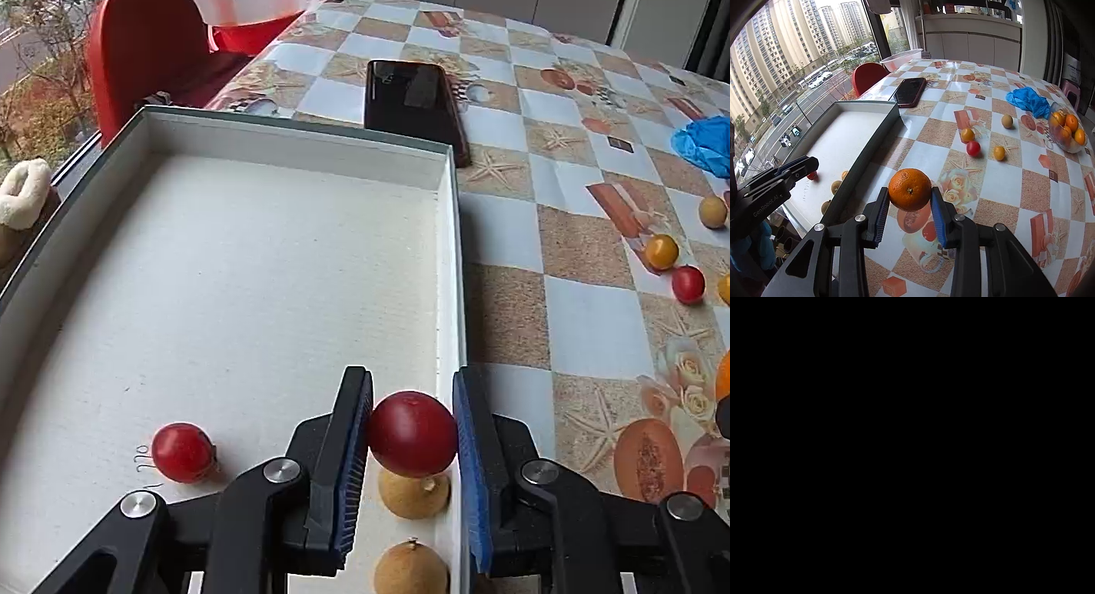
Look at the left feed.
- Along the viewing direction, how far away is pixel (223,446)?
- 18.2 centimetres.
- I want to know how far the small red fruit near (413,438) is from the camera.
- 10.4 centimetres.
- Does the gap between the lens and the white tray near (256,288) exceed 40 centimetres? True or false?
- False.
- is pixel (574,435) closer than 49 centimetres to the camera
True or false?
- True.
